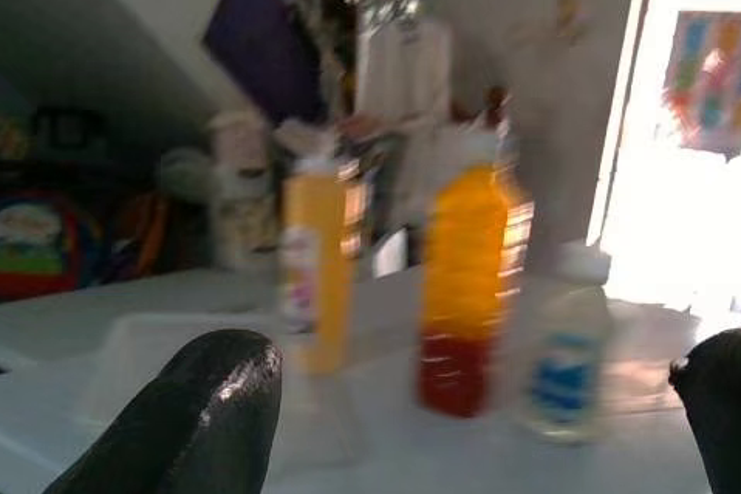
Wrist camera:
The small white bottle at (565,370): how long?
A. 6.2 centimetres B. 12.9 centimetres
B
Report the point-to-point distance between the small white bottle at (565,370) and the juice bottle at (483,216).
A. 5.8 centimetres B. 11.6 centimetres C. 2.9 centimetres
B
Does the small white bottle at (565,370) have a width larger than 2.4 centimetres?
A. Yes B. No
A
